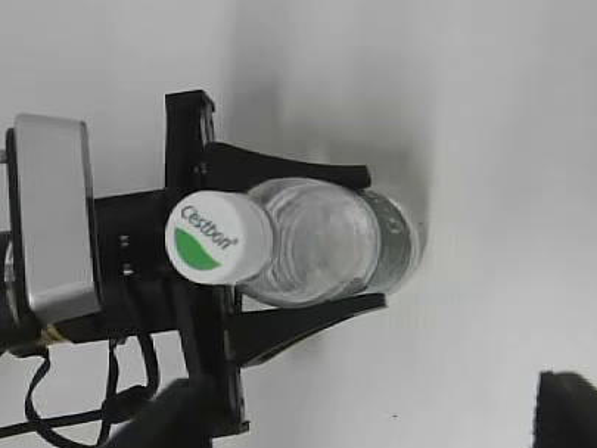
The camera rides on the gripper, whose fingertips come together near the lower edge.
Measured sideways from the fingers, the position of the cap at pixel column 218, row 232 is 5.0 centimeters left.
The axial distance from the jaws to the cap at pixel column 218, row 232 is 12.9 centimeters.
